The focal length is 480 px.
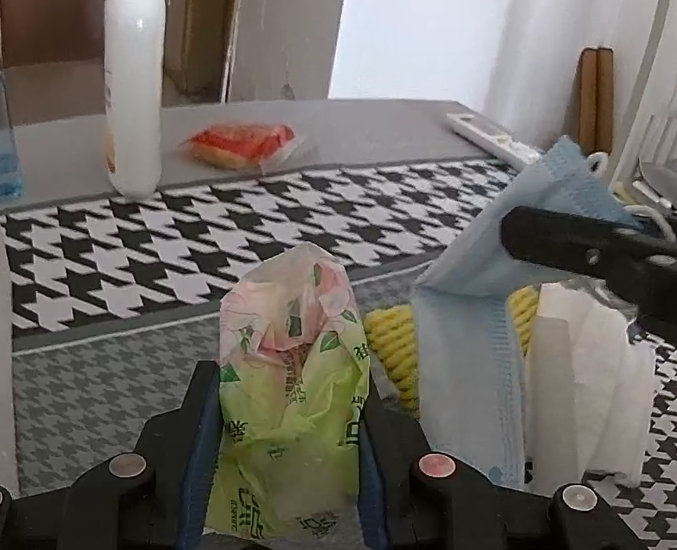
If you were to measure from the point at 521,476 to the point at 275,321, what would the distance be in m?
0.112

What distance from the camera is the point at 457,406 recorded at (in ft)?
0.576

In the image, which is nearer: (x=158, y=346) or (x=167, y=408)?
(x=167, y=408)

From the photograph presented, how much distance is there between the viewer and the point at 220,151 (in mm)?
343

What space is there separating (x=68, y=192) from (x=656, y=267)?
1.083 feet

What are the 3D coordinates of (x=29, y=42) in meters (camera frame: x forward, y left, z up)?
(2.681, 2.216, 1.696)

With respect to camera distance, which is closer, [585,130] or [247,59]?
[247,59]

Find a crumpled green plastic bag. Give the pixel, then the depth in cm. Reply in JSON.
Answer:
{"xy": [289, 409], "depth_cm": 10.6}

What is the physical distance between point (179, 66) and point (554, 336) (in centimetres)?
291.2

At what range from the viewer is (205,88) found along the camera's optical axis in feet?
8.580

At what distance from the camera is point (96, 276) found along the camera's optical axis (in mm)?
234

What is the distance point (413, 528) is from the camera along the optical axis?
0.072m

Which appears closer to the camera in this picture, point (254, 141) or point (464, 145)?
point (254, 141)

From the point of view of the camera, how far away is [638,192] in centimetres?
131.7

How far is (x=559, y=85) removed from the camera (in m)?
1.929

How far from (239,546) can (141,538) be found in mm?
96

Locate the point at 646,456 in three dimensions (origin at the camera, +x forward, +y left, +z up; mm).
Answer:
(203, -165, -96)

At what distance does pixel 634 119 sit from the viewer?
1176mm
